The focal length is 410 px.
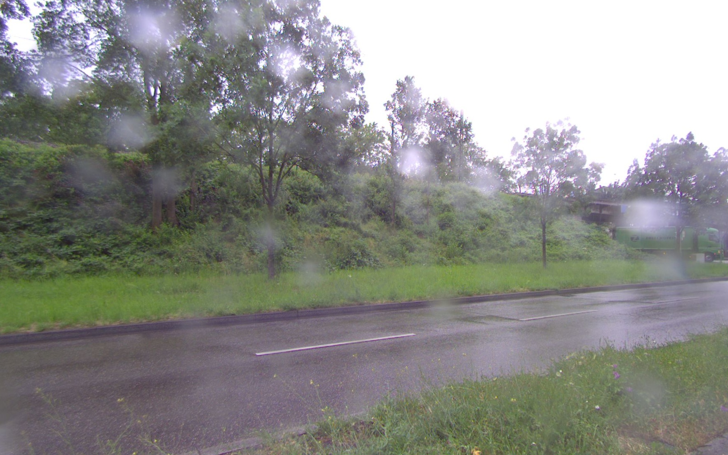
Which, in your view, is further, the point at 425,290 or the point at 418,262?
the point at 418,262

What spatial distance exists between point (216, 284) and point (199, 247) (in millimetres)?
4510

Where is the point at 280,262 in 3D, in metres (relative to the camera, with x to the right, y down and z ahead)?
(-2.86, 1.14, 13.78)

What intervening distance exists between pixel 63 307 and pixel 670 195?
35.0 m

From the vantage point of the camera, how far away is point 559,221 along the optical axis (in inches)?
1334

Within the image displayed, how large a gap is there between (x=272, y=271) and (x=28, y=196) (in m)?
10.8

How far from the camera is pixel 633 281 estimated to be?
57.9 ft

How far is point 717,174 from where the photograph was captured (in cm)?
2649

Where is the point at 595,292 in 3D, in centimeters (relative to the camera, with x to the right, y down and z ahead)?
(943, 255, 1660)

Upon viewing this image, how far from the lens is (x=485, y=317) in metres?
13.7

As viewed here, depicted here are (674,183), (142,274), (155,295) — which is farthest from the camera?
(674,183)

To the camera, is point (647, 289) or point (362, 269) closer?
point (362, 269)

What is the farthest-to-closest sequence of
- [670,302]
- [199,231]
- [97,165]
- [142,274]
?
[97,165] → [199,231] → [142,274] → [670,302]

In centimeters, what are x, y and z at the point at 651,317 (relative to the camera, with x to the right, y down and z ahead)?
(628, 188, 892)

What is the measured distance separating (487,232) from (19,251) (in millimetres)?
22454

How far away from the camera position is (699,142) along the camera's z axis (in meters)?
28.9

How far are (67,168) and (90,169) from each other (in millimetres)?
874

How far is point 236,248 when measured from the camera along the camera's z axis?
53.4ft

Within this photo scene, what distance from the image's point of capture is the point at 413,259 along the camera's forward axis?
64.0 ft

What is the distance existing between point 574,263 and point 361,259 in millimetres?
12933

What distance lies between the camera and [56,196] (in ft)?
53.6

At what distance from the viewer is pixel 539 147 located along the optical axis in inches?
777

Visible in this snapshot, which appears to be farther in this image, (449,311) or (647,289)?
(647,289)
